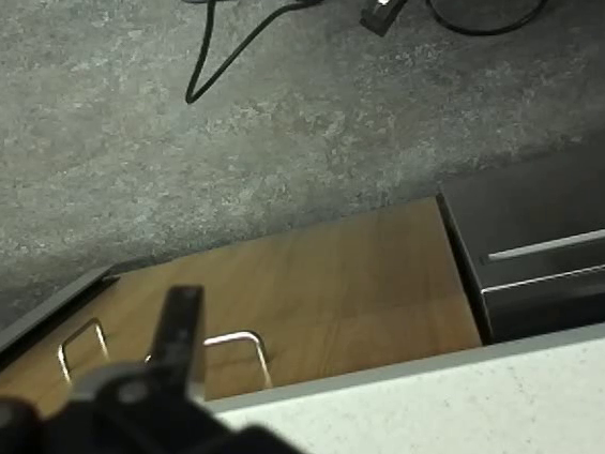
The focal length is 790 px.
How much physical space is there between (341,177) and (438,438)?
88.6cm

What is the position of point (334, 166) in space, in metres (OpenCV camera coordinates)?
(0.056, -0.108, 1.398)

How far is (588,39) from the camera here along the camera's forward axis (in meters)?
1.29

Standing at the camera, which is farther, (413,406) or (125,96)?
(125,96)

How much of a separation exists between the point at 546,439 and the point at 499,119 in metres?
0.88

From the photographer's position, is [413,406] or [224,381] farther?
[224,381]

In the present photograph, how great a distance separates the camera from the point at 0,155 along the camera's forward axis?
1470mm

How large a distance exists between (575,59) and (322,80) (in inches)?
16.24

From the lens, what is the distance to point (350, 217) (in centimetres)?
129.2

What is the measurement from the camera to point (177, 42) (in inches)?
54.33

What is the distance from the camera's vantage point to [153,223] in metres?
1.46

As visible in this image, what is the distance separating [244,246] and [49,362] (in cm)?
46.3

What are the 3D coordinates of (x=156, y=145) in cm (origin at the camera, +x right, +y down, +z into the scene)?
(-26.8, -15.1, 142.9)

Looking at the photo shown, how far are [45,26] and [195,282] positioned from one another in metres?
0.62

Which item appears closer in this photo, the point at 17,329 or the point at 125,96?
the point at 17,329

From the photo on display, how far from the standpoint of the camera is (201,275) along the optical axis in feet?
3.76

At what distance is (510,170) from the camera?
3.879 feet

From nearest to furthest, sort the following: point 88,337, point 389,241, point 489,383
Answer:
point 489,383 < point 88,337 < point 389,241

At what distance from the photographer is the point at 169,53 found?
4.547ft

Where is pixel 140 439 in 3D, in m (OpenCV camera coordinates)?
(-0.022, 0.028, 0.104)

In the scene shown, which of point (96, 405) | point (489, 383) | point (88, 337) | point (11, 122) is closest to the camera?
point (96, 405)

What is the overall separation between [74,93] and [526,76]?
2.614 ft

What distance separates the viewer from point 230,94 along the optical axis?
1389mm
